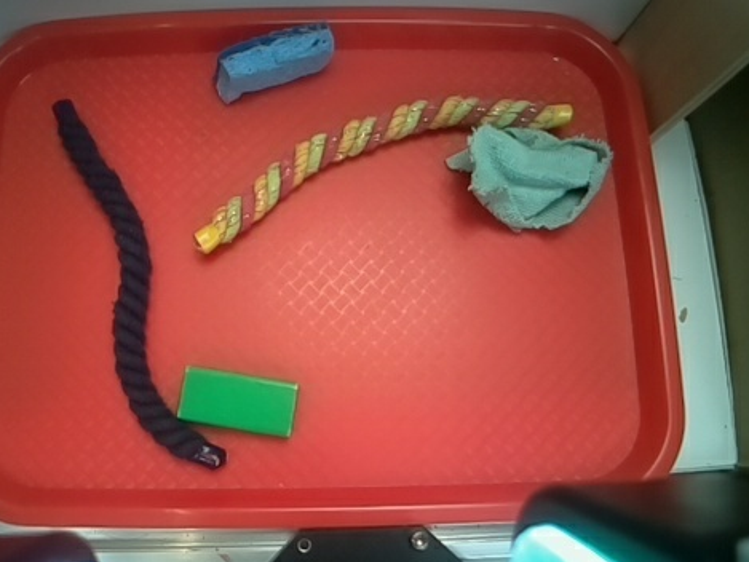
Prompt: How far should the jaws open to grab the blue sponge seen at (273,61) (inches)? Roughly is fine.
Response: about 1in

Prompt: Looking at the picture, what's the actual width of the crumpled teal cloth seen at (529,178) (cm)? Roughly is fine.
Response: about 8cm

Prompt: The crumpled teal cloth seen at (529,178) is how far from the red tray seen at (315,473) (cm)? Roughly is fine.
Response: about 20cm

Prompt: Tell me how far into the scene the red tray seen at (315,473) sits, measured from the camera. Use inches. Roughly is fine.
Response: about 11in

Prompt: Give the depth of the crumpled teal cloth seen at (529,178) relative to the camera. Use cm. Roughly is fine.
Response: about 29cm

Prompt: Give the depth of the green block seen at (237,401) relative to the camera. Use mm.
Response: about 284mm

